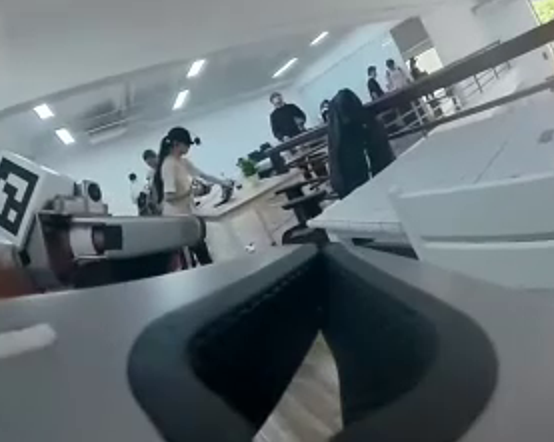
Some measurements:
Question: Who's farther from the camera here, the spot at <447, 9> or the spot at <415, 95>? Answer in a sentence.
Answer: From the camera's viewpoint, the farther of the spot at <447, 9> and the spot at <415, 95> is the spot at <447, 9>.

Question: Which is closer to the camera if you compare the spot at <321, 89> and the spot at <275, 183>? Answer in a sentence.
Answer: Looking at the spot at <321, 89> and the spot at <275, 183>, the camera sits closer to the spot at <275, 183>.

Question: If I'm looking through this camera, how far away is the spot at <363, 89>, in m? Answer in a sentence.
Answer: The distance between the camera and the spot at <363, 89> comes out to 4.6 meters.

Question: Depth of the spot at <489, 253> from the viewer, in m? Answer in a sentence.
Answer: The spot at <489, 253> lies at roughly 0.5 meters from the camera.

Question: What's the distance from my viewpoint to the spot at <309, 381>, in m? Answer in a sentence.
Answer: Measured from the camera, the spot at <309, 381> is 1.5 meters away.

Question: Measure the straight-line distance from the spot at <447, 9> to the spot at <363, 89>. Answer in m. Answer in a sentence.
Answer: In the real scene, the spot at <447, 9> and the spot at <363, 89> are separated by 2.3 meters, point to point.

